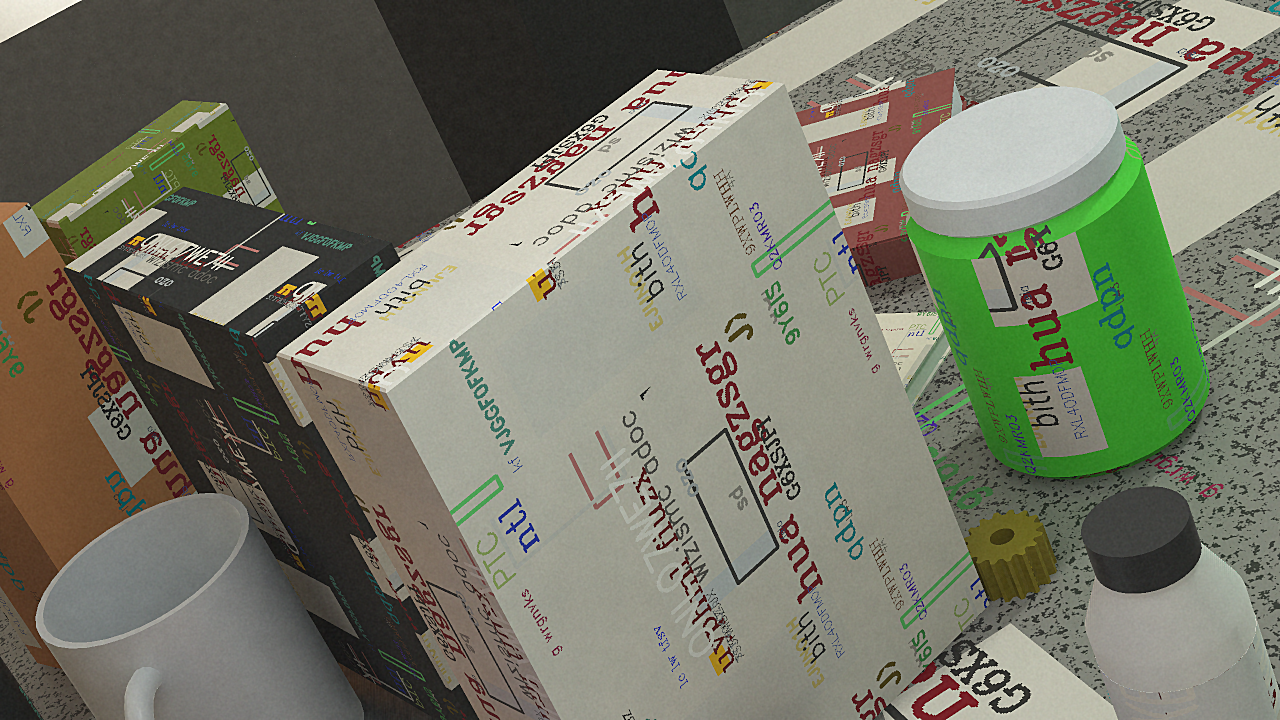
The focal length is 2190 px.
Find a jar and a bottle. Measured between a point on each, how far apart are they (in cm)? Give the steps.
Jar: pixel (1054, 282), depth ≈ 74.9 cm
Bottle: pixel (1171, 616), depth ≈ 59.2 cm
Offset in the image plane ≈ 9.6 cm
Depth offset = 74.9 - 59.2 = 15.7 cm
Distance = √(offset in the image plane² + depth offset²) = √(9.6² + 15.7²) = 18.4 cm
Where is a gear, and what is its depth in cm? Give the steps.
Position in the image: (1011, 555)
Edge pixels: (996, 513), (1027, 592)
Size in pixels = √((1027 - 996)² + (592 - 513)²) = 85 px
Physical size ≈ 3.0 cm
Depth = focal length × physical size / size in pixels = 2190 × 3.0 / 85 = 77.3 cm
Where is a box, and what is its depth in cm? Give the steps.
Position in the image: (648, 432)
Edge pixels: (409, 593), (880, 330)
Size in pixels = √((880 - 409)² + (593 - 330)²) = 539 px
Physical size ≈ 17.1 cm
Depth = focal length × physical size / size in pixels = 2190 × 17.1 / 539 = 69.5 cm
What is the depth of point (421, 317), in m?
0.620
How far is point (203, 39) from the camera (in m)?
4.476
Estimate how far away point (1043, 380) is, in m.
0.771
